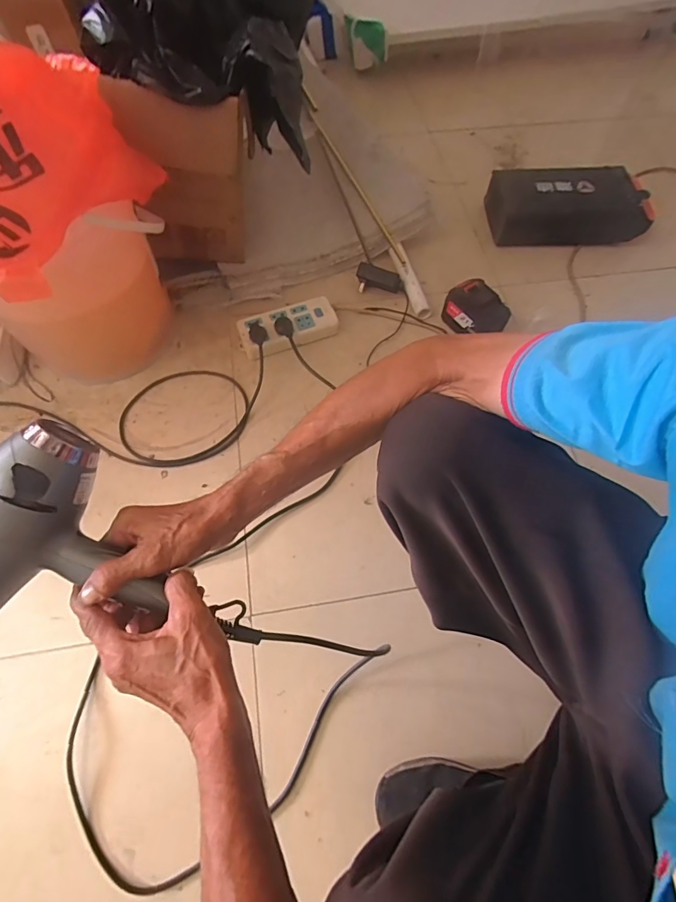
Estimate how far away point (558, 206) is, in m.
0.895
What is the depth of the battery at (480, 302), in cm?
82.0
